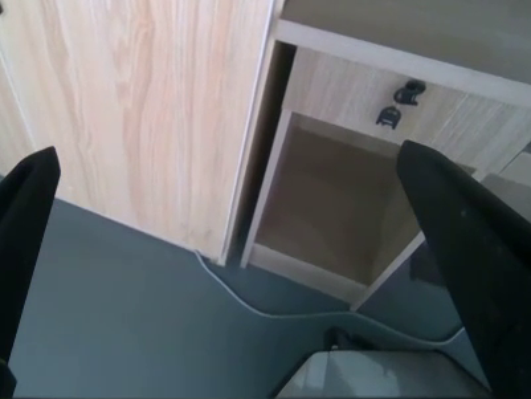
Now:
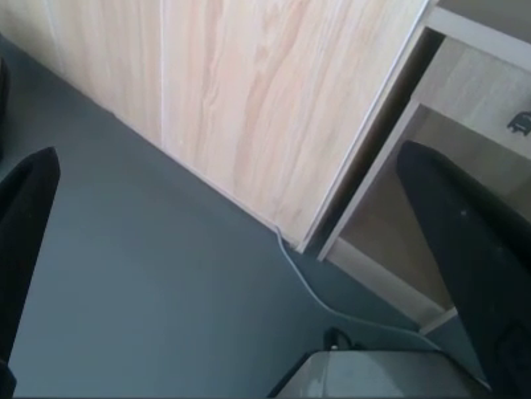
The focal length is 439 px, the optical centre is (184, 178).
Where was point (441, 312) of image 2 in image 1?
[364, 288]
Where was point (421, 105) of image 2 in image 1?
[294, 113]
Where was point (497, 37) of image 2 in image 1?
[344, 41]
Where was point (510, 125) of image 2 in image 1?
[378, 121]
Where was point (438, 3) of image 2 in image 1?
[281, 16]
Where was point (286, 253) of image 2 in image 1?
[209, 270]
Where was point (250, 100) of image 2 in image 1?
[126, 136]
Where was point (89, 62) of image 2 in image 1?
out of view
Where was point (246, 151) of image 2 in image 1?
[139, 185]
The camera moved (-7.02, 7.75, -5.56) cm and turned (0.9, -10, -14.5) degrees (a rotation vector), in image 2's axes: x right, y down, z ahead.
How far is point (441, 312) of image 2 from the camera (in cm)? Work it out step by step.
Same point in image 1: (364, 288)
Lens distortion: small
Corrected for the turn = (364, 288) rotated by (-0.9, 10, 14.5) degrees = (423, 361)
Disparity in y = 361 - 312 = 49 px
Pixels from centre = 361 - 178 = 183 px
Depth = (focal length * move down - pixels from centre * move ahead) / disparity = (439 * 7.75 - 183 * (-5.56)) / 49 = (3402.25 - (-1017.48)) / 49 = 4419.73 / 49 = 90.2 cm
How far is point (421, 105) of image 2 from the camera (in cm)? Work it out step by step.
Same point in image 1: (294, 113)
Lens distortion: small
Corrected for the turn = (294, 113) rotated by (-0.9, 10, 14.5) degrees = (392, 158)
Disparity in y = 158 - 105 = 53 px
Pixels from centre = 158 - 178 = -20 px
Depth = (focal length * move down - pixels from centre * move ahead) / disparity = (439 * 7.75 - (-20) * (-5.56)) / 53 = (3402.25 - 111.2) / 53 = 3291.05 / 53 = 62.1 cm
